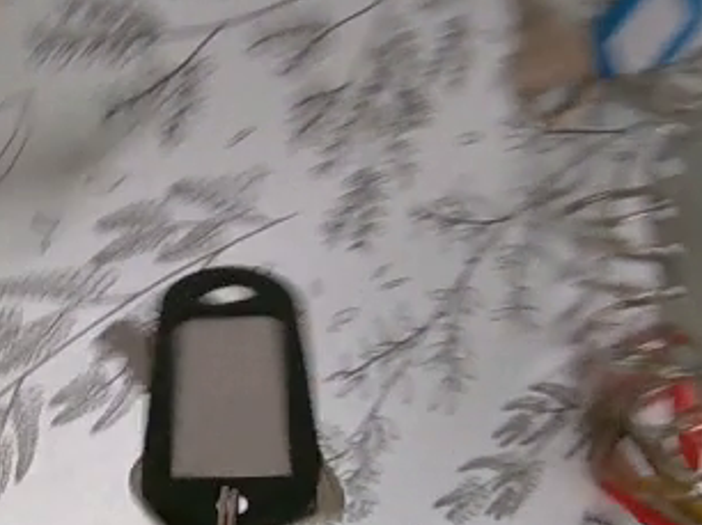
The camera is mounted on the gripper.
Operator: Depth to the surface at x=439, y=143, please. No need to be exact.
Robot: 8 in.
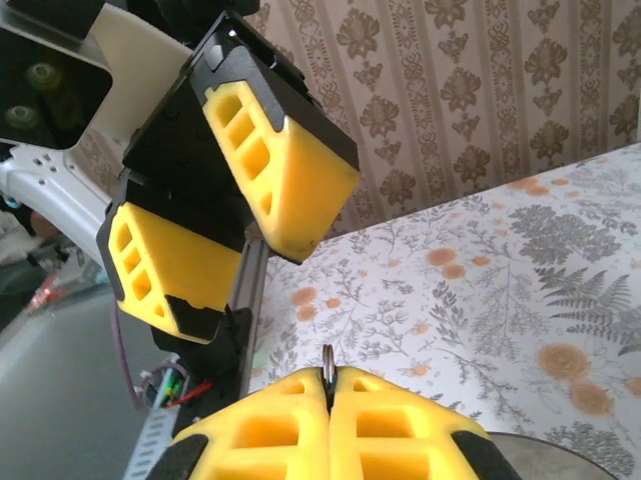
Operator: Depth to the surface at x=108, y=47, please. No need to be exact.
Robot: 6 in.
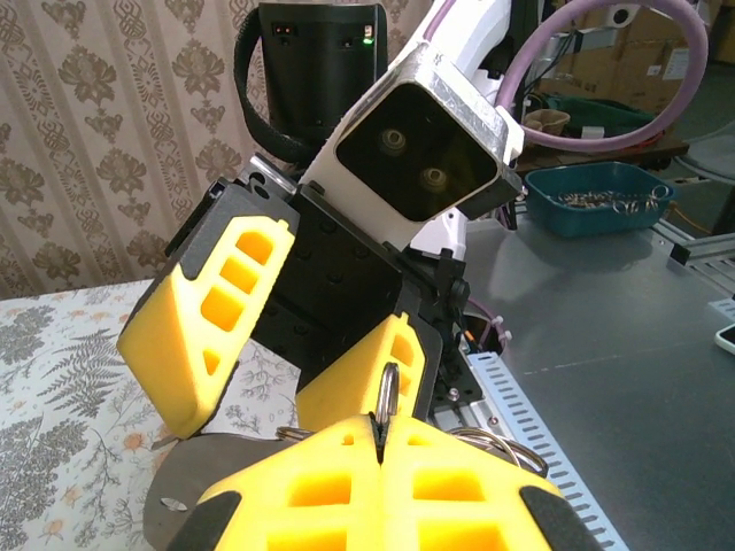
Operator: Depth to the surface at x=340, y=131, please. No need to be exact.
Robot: 6 in.
